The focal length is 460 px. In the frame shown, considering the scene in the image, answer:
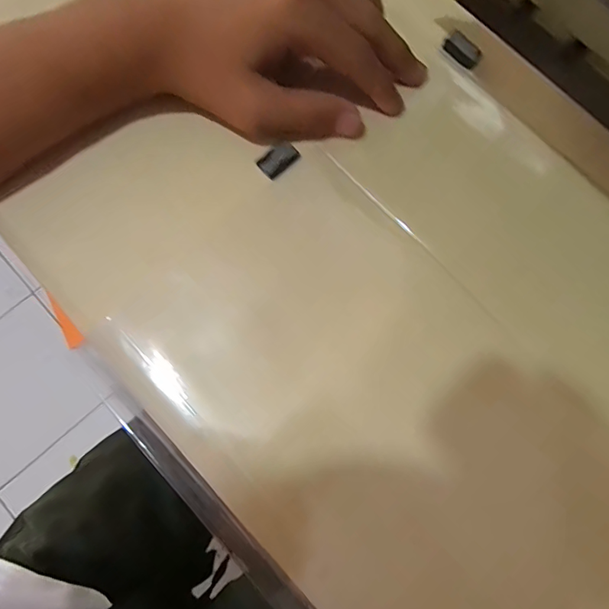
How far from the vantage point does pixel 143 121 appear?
0.844 feet

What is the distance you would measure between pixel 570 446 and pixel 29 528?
0.493 m

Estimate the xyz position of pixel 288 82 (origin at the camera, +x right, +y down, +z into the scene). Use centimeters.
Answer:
(-0.8, -11.3, 23.2)

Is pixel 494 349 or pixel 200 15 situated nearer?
pixel 200 15

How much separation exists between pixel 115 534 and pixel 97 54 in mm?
403

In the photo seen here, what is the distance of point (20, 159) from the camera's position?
0.796ft

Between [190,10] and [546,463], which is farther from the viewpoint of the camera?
[546,463]

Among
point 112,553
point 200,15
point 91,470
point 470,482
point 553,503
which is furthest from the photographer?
point 91,470

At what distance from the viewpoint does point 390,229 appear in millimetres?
292

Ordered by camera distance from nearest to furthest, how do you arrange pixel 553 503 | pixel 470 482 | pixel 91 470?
pixel 553 503, pixel 470 482, pixel 91 470

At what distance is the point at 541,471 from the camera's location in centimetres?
25.4

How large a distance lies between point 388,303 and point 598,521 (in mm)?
162

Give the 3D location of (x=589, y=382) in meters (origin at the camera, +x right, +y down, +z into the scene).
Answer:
(0.162, 0.045, 0.260)

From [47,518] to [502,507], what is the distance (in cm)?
42.9

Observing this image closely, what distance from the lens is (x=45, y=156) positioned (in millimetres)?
249

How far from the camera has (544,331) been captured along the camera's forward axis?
0.275 metres

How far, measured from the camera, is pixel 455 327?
29.1cm

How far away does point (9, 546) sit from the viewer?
449 mm

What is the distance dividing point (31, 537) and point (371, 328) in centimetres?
40.3

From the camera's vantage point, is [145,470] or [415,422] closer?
[415,422]

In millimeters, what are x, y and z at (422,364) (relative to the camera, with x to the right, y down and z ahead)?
(77, 39, 297)

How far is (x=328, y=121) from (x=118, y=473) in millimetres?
396

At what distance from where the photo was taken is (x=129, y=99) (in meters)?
0.246
